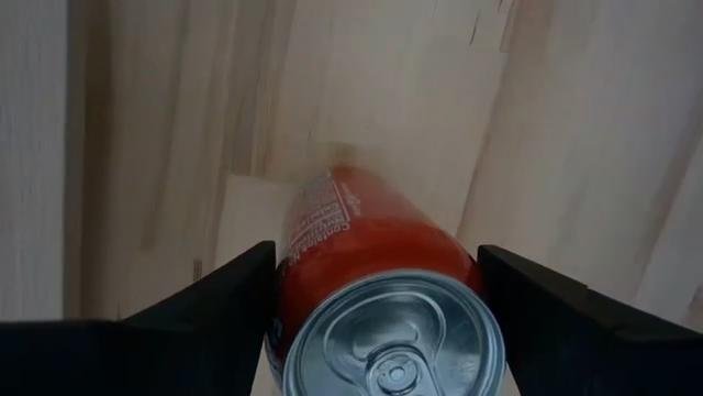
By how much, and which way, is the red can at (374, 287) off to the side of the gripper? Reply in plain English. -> The off-center distance of the red can at (374, 287) from the gripper centerline is 0.5 cm to the left.
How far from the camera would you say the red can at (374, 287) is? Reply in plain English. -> The red can at (374, 287) has a depth from the camera of 8.2 cm.
